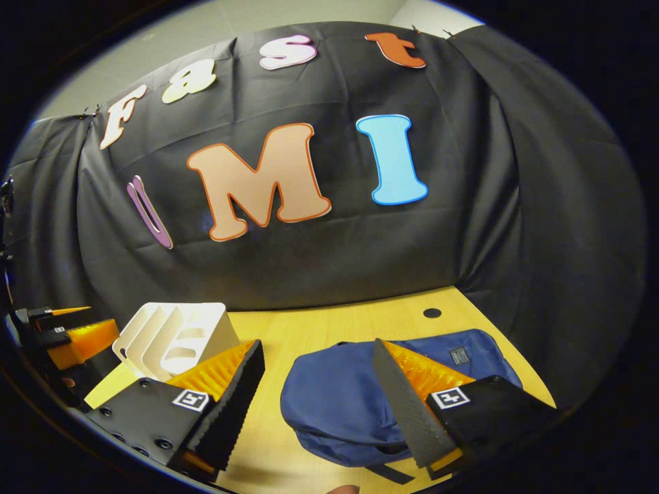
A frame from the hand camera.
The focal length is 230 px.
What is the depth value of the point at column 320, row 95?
Relative to the camera, the point at column 320, row 95 sits at a depth of 44.8 centimeters.

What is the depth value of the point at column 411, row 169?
Relative to the camera, the point at column 411, row 169 sits at a depth of 51.0 centimeters.

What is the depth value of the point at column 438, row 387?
Relative to the camera, the point at column 438, row 387 sits at a depth of 7.4 centimeters.

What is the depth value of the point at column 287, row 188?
Relative to the camera, the point at column 287, row 188 sits at a depth of 53.3 centimeters.

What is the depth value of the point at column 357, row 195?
Relative to the camera, the point at column 357, row 195 sits at a depth of 53.9 centimeters.

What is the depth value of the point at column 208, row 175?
Relative to the camera, the point at column 208, row 175 sits at a depth of 51.7 centimeters.

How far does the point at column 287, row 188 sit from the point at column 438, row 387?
The actual distance between the point at column 438, row 387 and the point at column 287, row 188 is close to 54.3 centimeters.

